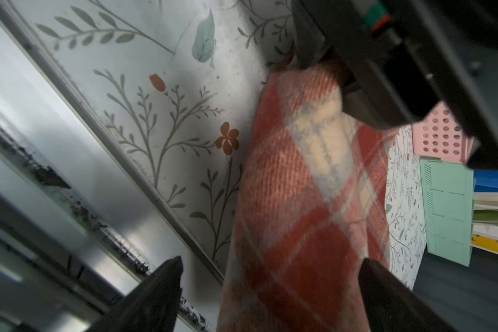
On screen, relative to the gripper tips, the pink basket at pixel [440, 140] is higher.
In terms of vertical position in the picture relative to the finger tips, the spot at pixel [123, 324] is further down.
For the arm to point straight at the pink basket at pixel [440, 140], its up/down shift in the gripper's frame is 6.5 cm down.
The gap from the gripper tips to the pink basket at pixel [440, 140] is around 44.3 cm.
